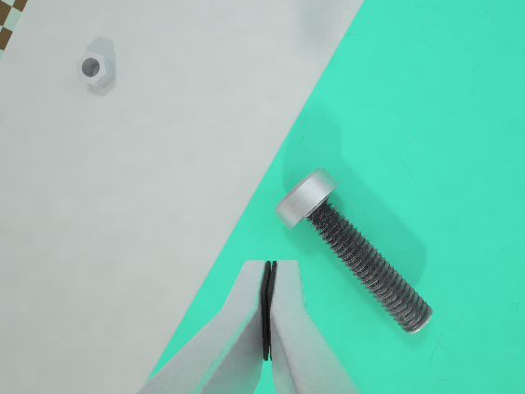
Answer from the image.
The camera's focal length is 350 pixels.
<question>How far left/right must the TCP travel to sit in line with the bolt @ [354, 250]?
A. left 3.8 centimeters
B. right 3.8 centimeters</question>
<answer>B</answer>
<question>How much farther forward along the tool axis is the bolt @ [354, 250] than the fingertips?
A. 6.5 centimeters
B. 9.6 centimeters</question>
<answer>A</answer>
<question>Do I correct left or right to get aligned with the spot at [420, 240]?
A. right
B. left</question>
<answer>A</answer>
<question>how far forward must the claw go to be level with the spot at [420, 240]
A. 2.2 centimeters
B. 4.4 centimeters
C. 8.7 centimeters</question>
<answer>C</answer>
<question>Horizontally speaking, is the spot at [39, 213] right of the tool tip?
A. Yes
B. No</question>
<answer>B</answer>
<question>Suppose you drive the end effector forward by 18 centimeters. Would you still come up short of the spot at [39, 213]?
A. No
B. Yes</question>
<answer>A</answer>
